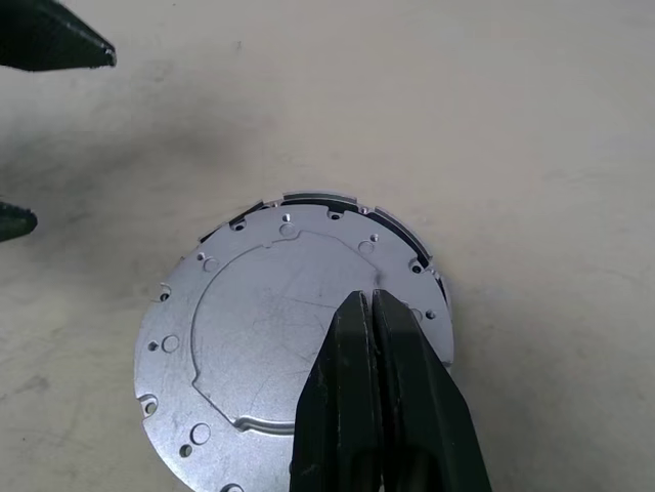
- How far do you reckon pixel (195, 94) is from the pale silver lid located at (257, 339) in millimeters? Roughly is fine. Tell me briefly.
- It's about 166 millimeters.
- How far do you reckon pixel (304, 405) is from pixel (52, 134) in millimeters? Roughly is fine. Tell me briefly.
- It's about 221 millimeters.
- How far do you reckon pixel (167, 403) is from pixel (149, 218) in millimeters? Roughly is fine. Tell me briefly.
- It's about 99 millimeters.
- How far do you reckon pixel (189, 360) is from pixel (35, 413) in millimeters? Roughly is fine. Tell me briefly.
- It's about 72 millimeters.
- i need the depth for the pale silver lid located at (257, 339)
Give it in millimeters. Roughly is fine. Tell me briefly.
- The camera is 110 millimeters from the pale silver lid located at (257, 339).
- I'd like the distance from the camera to pixel (167, 403). Give it in millimeters. Roughly is fine. Tell me briefly.
- It's 104 millimeters away.
- Which is nearest the camera out of pixel (304, 405) and pixel (189, 360)? Tell me briefly.
- Pixel (304, 405) sits closer.
- Is pixel (35, 413) less than 100 millimeters away from where the picture was taken?
- No.
